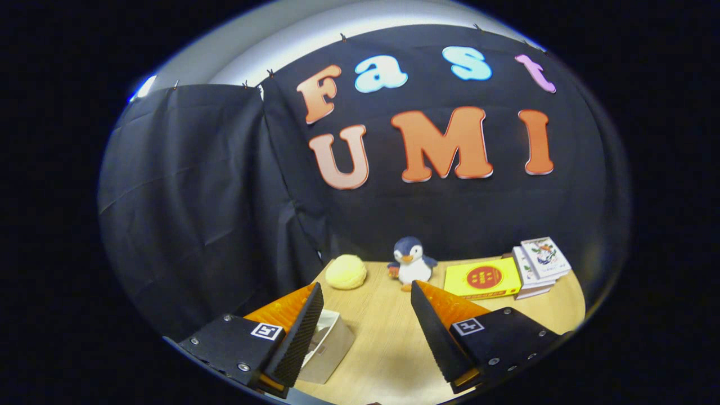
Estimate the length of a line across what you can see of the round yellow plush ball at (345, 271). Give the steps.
Real size ~ 15.4 cm
Endpoints: (325, 271), (366, 271)
Apparent size = 366 - 325 = 41 px
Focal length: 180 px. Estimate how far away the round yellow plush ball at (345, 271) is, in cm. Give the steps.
Distance = focal length * real size / apparent size = 180 * 15.4 / 41 = 67.6 cm
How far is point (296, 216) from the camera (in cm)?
102.3
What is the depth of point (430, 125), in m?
0.60
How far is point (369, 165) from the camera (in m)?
0.78
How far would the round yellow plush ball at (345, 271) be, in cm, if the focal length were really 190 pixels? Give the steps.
Distance = focal length * real size / apparent size = 190 * 15.4 / 41 = 71.4 cm
